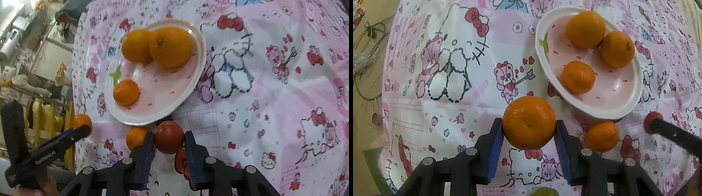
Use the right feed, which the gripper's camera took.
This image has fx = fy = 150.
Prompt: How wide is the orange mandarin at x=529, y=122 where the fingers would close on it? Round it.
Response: Around 4 centimeters, I'd say.

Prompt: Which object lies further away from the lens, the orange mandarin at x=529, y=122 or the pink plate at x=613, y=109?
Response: The more distant is the pink plate.

